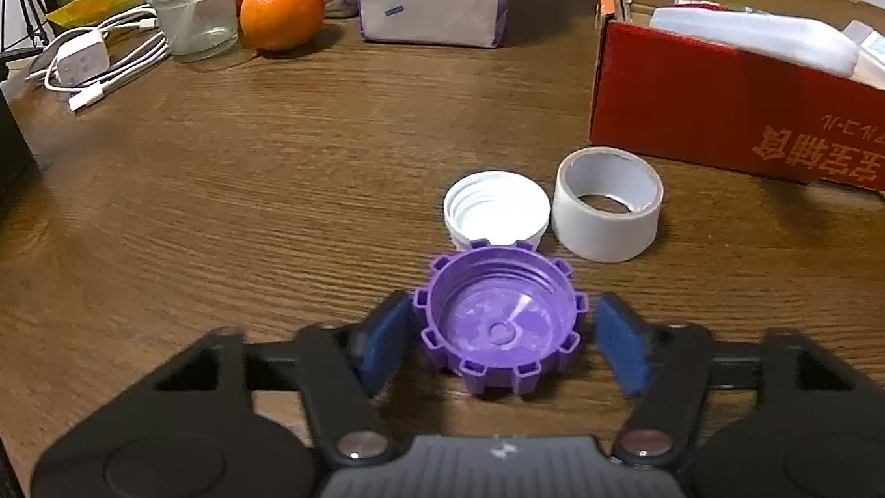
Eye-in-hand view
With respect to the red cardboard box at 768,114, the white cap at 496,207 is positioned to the left in the frame.
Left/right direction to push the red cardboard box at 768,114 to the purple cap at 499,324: left.
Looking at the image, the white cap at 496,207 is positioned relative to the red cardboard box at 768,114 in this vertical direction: down.
